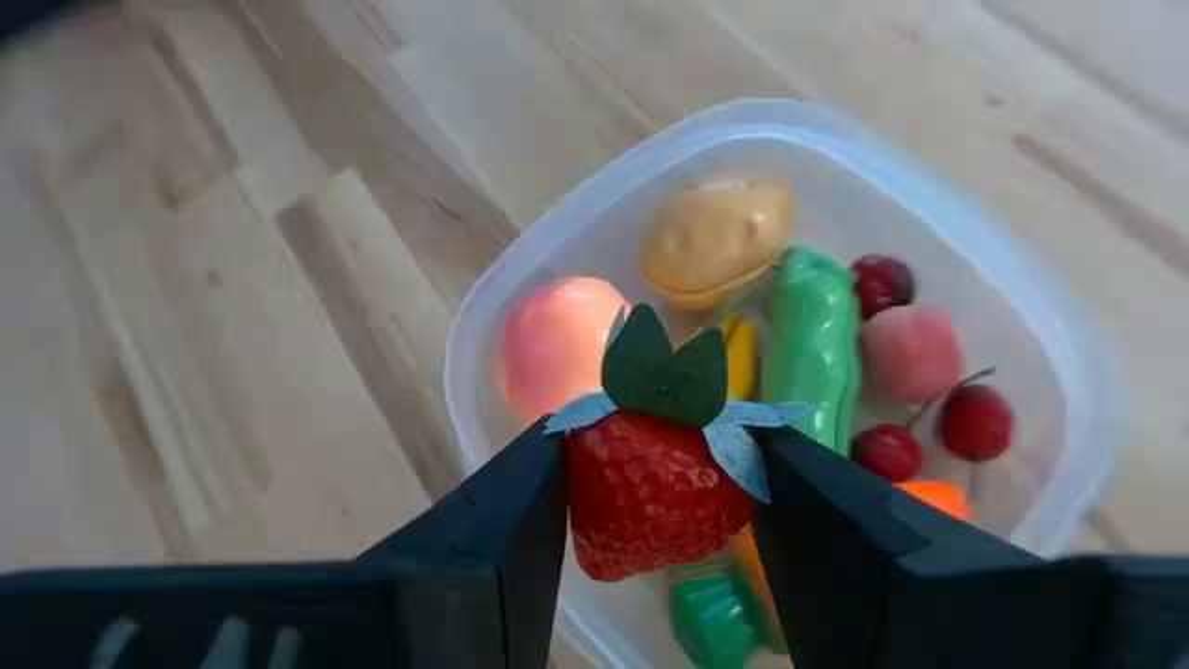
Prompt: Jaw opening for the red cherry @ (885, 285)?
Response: 0.8 in.

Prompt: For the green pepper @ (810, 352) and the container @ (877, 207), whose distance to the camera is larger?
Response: The container.

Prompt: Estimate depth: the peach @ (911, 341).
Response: 7.3 in.

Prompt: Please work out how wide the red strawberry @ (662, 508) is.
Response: 0.9 in.

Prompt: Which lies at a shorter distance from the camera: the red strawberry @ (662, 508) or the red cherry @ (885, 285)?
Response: The red strawberry.

